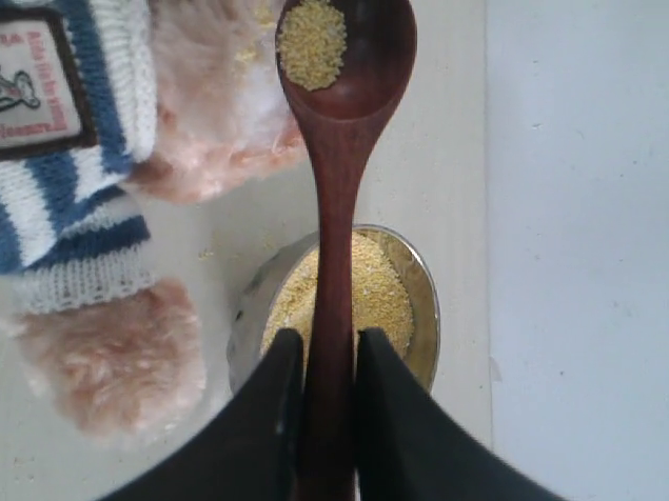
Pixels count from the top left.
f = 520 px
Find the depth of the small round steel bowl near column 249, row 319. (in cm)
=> Close to 25.3 cm.
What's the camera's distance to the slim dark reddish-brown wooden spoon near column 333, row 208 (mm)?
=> 114 mm, roughly.
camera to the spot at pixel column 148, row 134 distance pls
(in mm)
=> Close to 145 mm.
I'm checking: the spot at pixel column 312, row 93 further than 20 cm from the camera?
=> No
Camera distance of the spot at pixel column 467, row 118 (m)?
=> It's 0.438 m away.
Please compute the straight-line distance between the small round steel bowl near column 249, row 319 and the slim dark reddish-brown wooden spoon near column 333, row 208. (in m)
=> roughly 0.151 m
